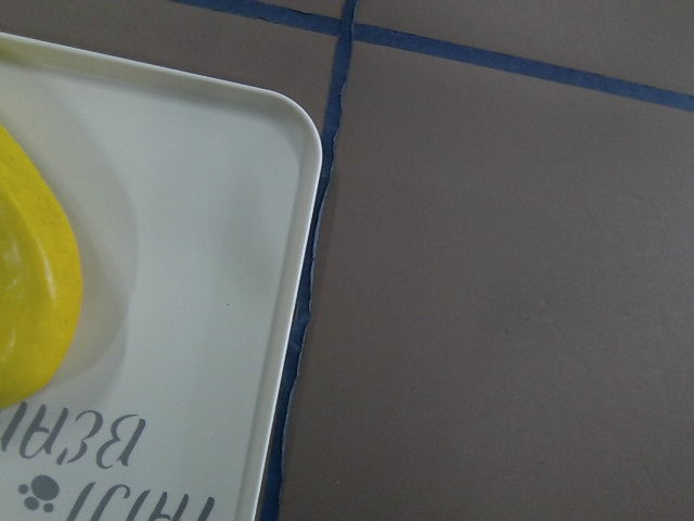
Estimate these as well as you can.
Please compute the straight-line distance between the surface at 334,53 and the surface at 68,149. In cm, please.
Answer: Around 15cm.
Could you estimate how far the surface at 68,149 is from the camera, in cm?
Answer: Around 27cm.
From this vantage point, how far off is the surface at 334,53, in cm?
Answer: Around 29cm.
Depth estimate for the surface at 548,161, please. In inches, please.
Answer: Around 12in.
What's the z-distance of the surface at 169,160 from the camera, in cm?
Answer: Around 27cm.
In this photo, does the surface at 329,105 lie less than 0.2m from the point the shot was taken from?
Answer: No.
